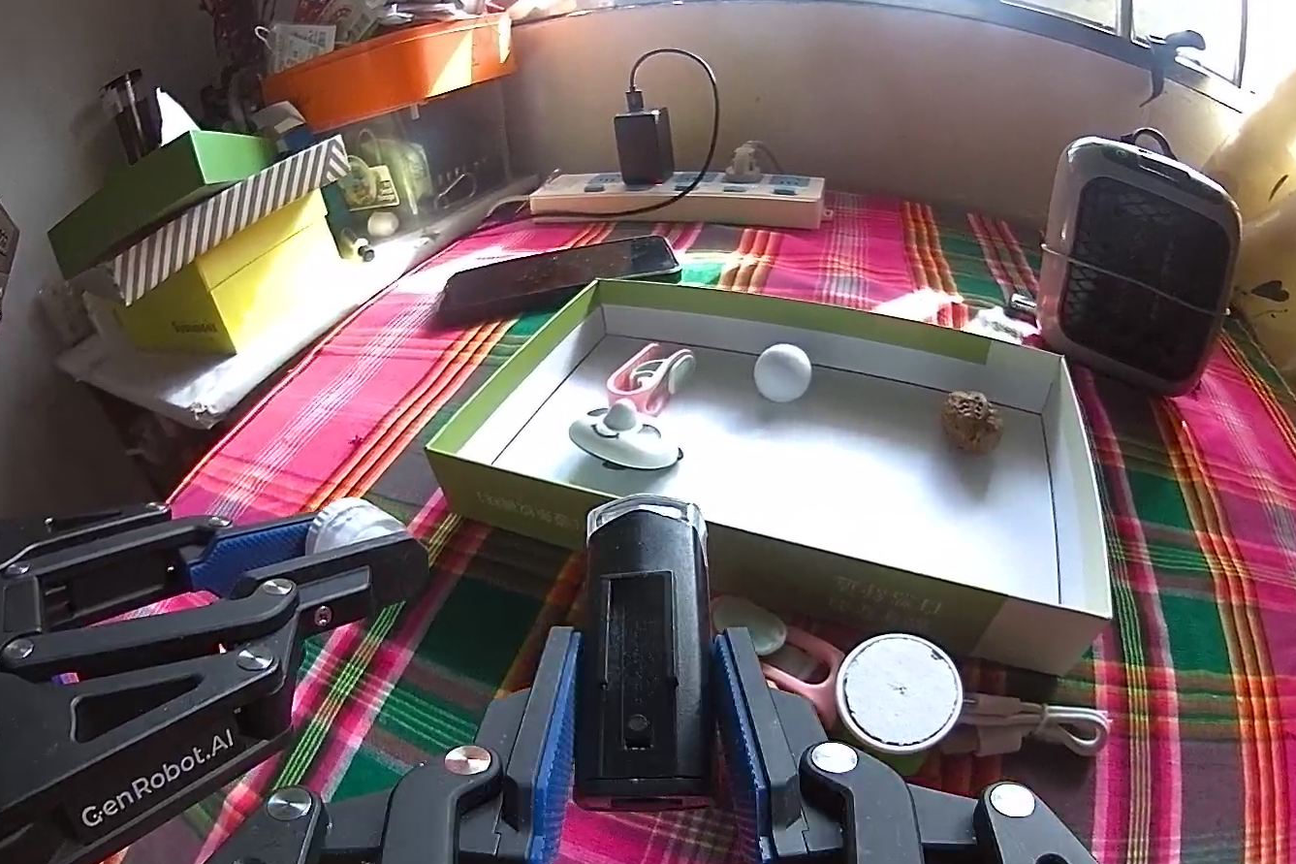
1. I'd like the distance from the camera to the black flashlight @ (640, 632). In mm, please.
approx. 111 millimeters
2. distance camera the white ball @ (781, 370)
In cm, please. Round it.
approx. 25 centimeters
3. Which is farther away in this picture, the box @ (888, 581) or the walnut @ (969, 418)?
the walnut
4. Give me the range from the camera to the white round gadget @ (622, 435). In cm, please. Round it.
approx. 23 centimeters
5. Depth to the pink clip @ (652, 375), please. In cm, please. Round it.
approx. 26 centimeters
